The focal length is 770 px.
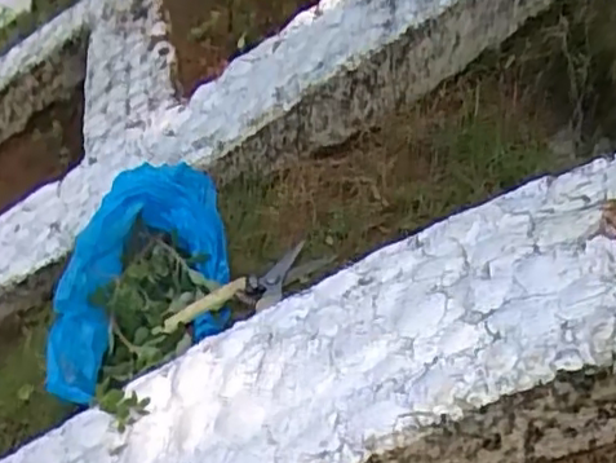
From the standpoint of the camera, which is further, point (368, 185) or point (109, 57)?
point (109, 57)

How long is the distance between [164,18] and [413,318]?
787mm

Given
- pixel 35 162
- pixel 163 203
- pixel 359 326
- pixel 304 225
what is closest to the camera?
pixel 359 326

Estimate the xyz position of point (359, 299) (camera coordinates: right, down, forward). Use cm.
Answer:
(3.6, 4.7, 53.8)

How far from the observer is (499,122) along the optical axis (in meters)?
0.83

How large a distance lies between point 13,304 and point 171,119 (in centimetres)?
26.9

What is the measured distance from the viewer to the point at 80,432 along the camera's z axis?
1.932ft

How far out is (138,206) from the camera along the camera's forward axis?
0.72 meters

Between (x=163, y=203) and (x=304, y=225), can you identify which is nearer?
(x=163, y=203)

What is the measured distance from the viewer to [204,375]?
56.5 centimetres

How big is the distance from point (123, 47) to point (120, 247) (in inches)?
19.14

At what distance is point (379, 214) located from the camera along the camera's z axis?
2.511 ft

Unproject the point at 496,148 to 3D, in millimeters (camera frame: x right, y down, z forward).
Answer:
(192, -85, 784)

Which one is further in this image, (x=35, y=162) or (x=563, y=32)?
(x=35, y=162)

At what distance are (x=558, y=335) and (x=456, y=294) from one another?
8.0 cm

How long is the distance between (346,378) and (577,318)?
0.482 feet

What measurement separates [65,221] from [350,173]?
322mm

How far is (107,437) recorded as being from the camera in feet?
1.88

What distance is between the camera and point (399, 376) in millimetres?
473

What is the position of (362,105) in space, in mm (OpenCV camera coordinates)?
(57, -132, 812)

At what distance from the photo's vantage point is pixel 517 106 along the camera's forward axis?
826mm

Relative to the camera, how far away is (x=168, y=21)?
44.32 inches

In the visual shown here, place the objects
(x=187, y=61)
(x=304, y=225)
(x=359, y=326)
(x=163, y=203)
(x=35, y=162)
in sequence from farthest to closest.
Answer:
(x=35, y=162), (x=187, y=61), (x=304, y=225), (x=163, y=203), (x=359, y=326)
